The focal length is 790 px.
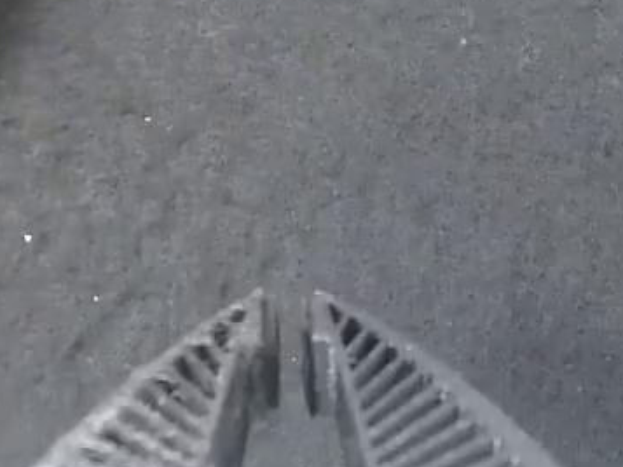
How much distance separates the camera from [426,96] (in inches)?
8.49

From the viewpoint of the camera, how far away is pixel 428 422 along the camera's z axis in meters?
0.105

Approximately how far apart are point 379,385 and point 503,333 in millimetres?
82

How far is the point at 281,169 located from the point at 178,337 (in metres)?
0.051

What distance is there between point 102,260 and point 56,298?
14mm

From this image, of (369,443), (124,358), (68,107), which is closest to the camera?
(369,443)

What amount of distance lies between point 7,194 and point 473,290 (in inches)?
4.89

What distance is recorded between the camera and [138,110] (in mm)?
221

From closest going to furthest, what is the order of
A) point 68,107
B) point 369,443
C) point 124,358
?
point 369,443, point 124,358, point 68,107

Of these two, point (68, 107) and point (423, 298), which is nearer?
point (423, 298)

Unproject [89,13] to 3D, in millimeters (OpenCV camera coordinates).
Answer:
(-66, -66, 238)

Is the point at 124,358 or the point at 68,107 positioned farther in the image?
the point at 68,107

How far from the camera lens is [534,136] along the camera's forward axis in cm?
20.8

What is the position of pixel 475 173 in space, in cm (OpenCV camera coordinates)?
(4.3, -1.6, 20.5)

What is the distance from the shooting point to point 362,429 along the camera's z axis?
10.6cm

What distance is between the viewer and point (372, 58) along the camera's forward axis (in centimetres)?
22.2

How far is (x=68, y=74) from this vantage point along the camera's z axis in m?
0.229

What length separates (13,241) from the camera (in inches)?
8.15

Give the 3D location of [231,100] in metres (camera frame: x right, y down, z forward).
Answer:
(-0.022, -0.037, 0.221)

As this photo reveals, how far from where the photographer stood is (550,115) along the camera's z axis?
8.27 inches

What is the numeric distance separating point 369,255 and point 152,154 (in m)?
0.066

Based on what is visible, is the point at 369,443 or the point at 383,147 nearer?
the point at 369,443

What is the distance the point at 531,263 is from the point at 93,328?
10.8 cm
